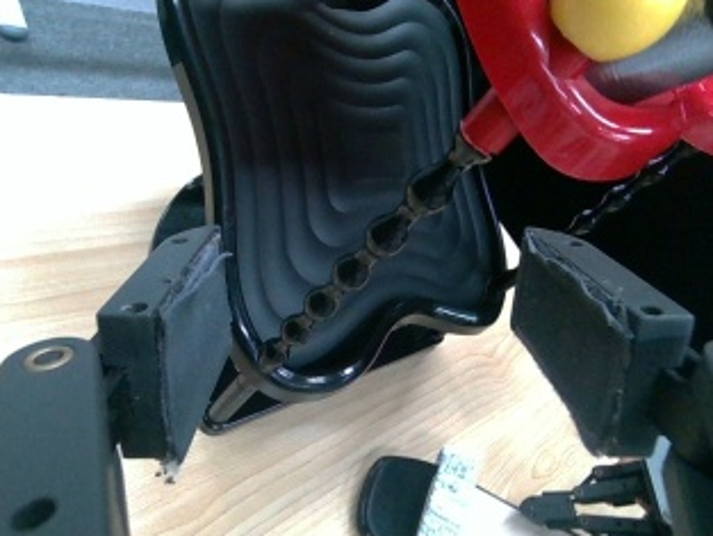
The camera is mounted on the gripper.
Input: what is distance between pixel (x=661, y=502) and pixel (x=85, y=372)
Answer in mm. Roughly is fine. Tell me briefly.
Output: About 417 mm, straight-line.
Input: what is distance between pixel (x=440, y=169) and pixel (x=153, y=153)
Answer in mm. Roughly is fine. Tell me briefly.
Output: About 374 mm, straight-line.
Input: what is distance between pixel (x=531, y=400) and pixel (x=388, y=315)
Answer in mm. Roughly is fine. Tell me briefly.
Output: About 293 mm, straight-line.
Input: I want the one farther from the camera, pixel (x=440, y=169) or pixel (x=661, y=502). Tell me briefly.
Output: Pixel (x=661, y=502) is more distant.
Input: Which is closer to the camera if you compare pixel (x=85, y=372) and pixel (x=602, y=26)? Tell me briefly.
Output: Should be pixel (x=85, y=372).
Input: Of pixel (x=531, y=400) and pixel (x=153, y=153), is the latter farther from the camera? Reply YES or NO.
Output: NO
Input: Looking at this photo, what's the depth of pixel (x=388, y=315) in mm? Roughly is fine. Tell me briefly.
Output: About 352 mm from the camera.
